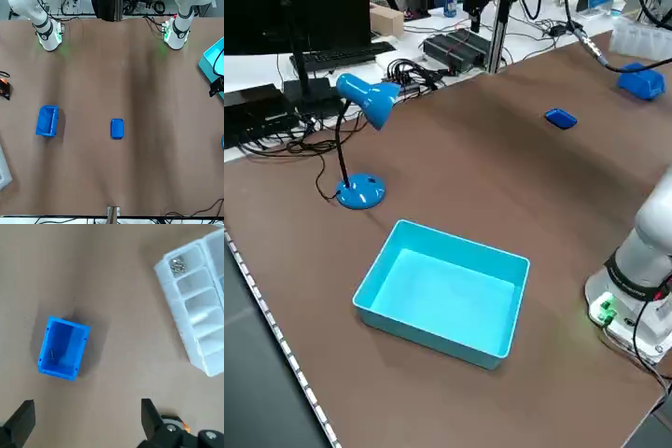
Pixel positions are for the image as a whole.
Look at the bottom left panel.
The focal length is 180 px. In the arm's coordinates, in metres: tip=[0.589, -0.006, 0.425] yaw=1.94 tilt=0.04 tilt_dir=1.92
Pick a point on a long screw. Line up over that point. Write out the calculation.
Long screw: pixel (51, 353)
Where the gripper would land: (91, 338)
Offset right in the picture ≈ -0.125 m
Offset up in the picture ≈ -0.044 m
Picture right, in the arm's axes = (cos(yaw), sin(yaw)) = (cos(1.94), sin(1.94)) = (-0.361, 0.933)
Picture up, in the arm's axes = (-sin(yaw), cos(yaw)) = (-0.933, -0.361)
Move = offset right × picture right + offset up × picture up = -0.125 × (-0.361, 0.933) + (-0.044) × (-0.933, -0.361) = (0.086, -0.101) m
New position = tip + move = (0.589, -0.006) + (0.086, -0.101) = (0.675, -0.107) m
Distance to move = √(0.086² + (-0.101)²) = 0.133 m
Lined up to begin with (within 0.02 m)? 0.133 ≥ 0.02, so no
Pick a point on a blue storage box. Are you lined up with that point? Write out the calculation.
Blue storage box: pixel (63, 349)
Where the gripper would land: (91, 338)
Offset right in the picture ≈ -0.091 m
Offset up in the picture ≈ -0.032 m
Picture right, in the arm's axes = (cos(yaw), sin(yaw)) = (cos(1.94), sin(1.94)) = (-0.361, 0.933)
Picture up, in the arm's axes = (-sin(yaw), cos(yaw)) = (-0.933, -0.361)
Move = offset right × picture right + offset up × picture up = -0.091 × (-0.361, 0.933) + (-0.032) × (-0.933, -0.361) = (0.063, -0.073) m
New position = tip + move = (0.589, -0.006) + (0.063, -0.073) = (0.652, -0.079) m
Distance to move = √(0.063² + (-0.073)²) = 0.096 m
Lined up (within 0.02 m)? 0.096 ≥ 0.02, so no
